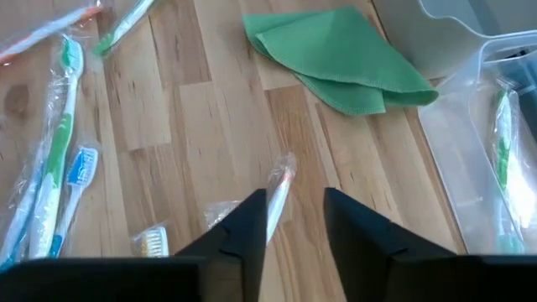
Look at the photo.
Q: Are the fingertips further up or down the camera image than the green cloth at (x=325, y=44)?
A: Down
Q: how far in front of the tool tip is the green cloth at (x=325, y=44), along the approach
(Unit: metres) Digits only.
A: 0.187
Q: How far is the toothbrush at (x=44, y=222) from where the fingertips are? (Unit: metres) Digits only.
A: 0.183
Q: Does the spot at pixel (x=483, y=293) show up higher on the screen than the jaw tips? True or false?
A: False
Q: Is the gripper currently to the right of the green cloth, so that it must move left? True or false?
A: False
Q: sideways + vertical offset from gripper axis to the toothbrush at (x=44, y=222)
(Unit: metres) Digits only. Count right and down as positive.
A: [-0.166, 0.053]
